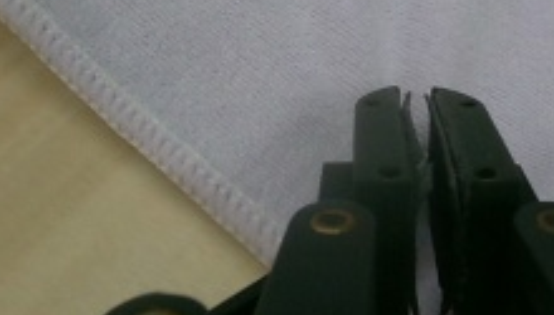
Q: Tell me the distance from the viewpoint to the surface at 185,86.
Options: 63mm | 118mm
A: 118mm
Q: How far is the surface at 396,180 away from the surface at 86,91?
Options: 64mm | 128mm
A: 64mm
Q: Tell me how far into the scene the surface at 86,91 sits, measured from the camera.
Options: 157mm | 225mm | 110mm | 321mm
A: 110mm
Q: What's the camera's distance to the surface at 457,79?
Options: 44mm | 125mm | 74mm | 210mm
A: 125mm
